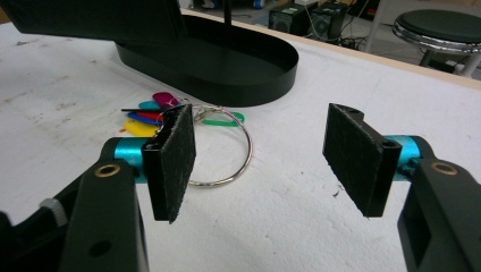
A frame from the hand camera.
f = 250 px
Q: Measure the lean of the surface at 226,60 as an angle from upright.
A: Approx. 89 deg
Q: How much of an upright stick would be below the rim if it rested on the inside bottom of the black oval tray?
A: Approx. 1.1 inches
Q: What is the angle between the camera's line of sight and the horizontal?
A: Approx. 42 deg
